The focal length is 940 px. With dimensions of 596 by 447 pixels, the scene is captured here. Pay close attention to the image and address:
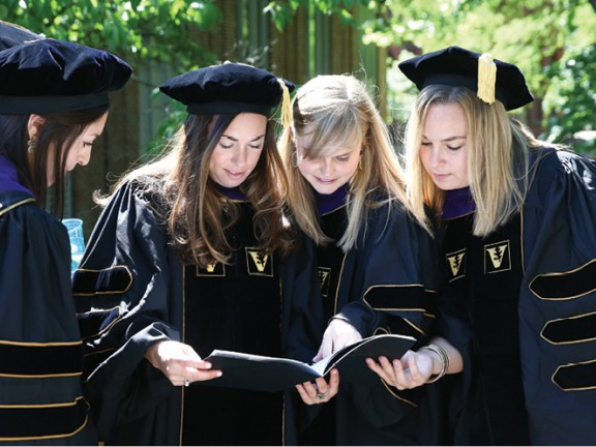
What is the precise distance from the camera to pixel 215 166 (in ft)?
10.6

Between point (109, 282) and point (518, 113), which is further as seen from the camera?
point (518, 113)

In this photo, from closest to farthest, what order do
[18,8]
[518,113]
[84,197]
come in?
[18,8] < [84,197] < [518,113]

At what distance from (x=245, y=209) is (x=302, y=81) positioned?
324 inches

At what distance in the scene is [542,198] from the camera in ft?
10.2

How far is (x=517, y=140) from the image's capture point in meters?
3.23

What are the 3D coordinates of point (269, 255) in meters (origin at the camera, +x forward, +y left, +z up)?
(3.30, 0.10, -0.11)

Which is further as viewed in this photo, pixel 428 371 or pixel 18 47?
pixel 428 371

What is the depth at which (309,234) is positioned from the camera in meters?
3.38

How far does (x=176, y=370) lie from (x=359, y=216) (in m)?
0.91

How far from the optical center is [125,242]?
3.11m

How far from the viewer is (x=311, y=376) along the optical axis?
279cm

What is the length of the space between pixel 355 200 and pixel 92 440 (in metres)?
1.25

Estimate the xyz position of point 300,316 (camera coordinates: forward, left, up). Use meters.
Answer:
(3.35, -0.01, -0.33)

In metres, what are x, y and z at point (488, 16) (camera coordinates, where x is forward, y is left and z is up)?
(10.38, -2.11, 2.30)

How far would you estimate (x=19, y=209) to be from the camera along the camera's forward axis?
248cm

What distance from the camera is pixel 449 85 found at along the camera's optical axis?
319 cm

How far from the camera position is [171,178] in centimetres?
326

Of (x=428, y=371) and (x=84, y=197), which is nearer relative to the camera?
(x=428, y=371)

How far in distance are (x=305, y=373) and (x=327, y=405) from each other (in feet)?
2.33

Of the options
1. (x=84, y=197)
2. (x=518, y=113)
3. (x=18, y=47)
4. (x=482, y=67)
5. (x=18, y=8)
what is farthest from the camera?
(x=518, y=113)

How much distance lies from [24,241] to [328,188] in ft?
4.12

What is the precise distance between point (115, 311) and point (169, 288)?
22 cm
